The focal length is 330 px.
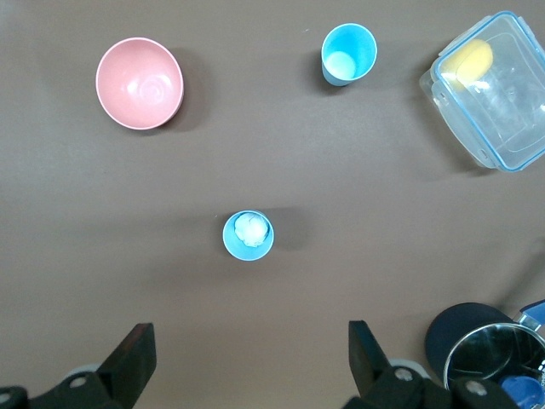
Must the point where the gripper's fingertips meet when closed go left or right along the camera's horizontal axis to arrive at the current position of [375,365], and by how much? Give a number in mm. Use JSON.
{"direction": "right", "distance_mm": 46}

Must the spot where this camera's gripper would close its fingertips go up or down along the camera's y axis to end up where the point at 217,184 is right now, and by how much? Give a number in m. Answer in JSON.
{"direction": "up", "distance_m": 0.096}

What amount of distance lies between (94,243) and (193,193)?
0.20 meters

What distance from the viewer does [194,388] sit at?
616 mm

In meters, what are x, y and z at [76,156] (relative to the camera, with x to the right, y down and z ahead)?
(-0.343, -0.086, 0.566)

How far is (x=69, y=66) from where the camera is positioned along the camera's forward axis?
546 mm

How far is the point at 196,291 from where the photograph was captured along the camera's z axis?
592 millimetres

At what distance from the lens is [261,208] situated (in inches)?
22.40

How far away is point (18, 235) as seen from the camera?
23.09 inches

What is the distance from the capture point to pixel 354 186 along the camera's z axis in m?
0.56

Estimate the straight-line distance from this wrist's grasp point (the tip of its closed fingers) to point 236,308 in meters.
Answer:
0.45

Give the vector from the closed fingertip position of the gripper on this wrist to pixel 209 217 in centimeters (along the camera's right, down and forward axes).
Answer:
(-10.3, -3.9, 41.0)

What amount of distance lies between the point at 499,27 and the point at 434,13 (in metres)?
0.10

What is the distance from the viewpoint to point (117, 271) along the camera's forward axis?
0.59m

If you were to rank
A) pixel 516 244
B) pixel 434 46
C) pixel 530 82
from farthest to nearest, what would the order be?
1. pixel 516 244
2. pixel 434 46
3. pixel 530 82

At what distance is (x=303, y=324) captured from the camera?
594 mm

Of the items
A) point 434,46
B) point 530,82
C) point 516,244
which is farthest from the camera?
point 516,244

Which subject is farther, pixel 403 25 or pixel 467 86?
pixel 403 25

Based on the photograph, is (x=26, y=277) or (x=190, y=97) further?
(x=26, y=277)

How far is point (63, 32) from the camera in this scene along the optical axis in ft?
1.77

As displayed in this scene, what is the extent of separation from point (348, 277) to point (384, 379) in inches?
19.39

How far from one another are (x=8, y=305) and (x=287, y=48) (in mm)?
679

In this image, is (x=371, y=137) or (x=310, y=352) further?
(x=310, y=352)

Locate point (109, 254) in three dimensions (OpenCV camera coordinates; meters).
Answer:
(-0.296, 0.087, 0.587)

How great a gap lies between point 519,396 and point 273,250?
41.3 centimetres

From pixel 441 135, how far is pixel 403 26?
7.33 inches

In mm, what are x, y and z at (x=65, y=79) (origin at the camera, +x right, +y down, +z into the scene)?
(-353, -212, 549)
